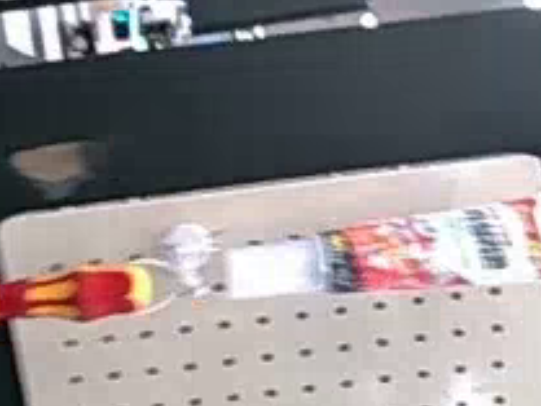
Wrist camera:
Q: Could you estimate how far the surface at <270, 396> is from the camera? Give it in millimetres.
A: 423 mm
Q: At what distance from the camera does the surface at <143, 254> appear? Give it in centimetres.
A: 39.8 cm
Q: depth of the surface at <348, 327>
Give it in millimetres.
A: 423 mm
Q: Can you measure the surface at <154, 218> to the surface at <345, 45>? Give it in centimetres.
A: 19.7 cm
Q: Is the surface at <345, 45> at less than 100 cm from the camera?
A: yes
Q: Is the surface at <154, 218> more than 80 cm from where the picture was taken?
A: no
